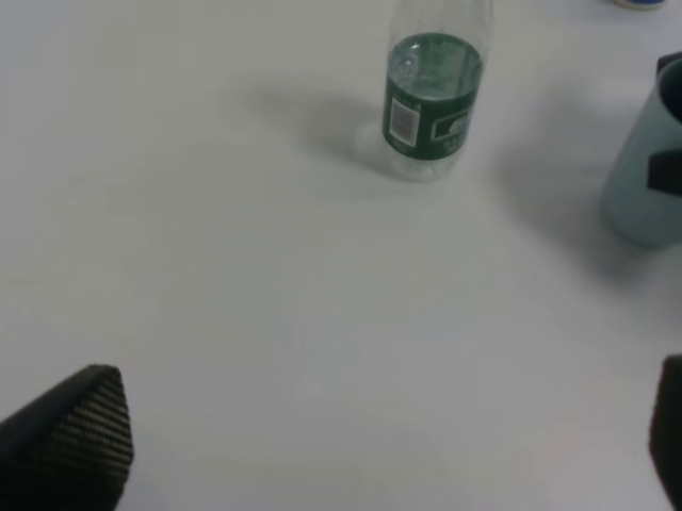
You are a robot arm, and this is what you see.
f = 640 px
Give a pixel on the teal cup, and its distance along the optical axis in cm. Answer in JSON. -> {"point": [644, 182], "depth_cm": 34.8}
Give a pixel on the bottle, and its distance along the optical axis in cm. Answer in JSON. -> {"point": [433, 102], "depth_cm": 34.0}
